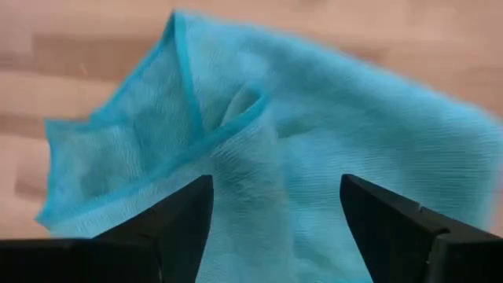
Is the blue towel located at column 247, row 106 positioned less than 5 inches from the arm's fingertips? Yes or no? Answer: yes
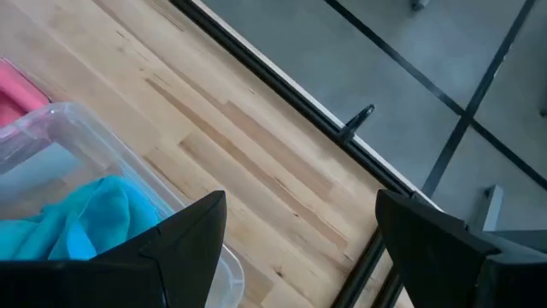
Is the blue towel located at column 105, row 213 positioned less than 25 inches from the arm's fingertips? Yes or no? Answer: yes
